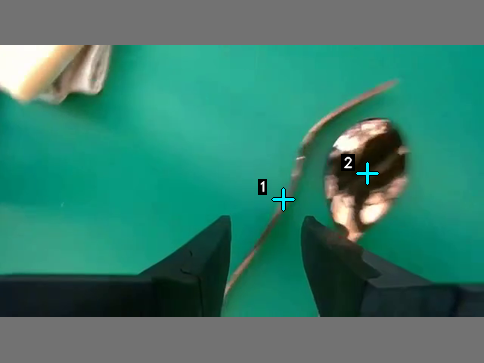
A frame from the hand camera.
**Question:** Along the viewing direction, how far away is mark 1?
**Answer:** 5.5 inches

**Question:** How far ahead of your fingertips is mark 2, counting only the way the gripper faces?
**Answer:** 0.5 inches

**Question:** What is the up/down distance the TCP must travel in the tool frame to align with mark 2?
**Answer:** Up by 0.7 inches

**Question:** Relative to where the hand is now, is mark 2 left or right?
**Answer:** Right

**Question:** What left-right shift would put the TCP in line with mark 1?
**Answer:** Right by 0.5 inches

